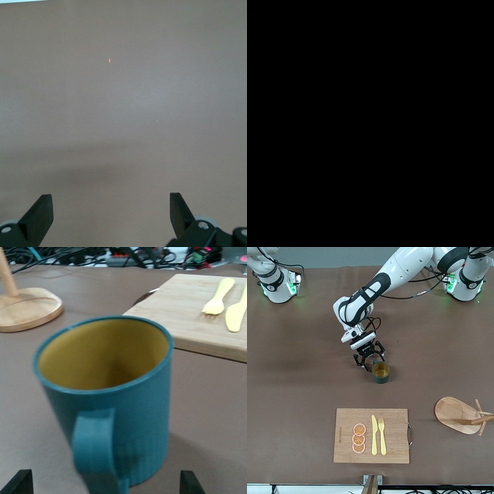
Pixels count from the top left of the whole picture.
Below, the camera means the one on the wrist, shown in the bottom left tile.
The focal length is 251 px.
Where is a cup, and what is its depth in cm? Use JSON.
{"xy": [126, 394], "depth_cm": 12.3}
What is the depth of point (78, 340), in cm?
17.6
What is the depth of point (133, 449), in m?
0.15
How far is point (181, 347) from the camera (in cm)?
31.0
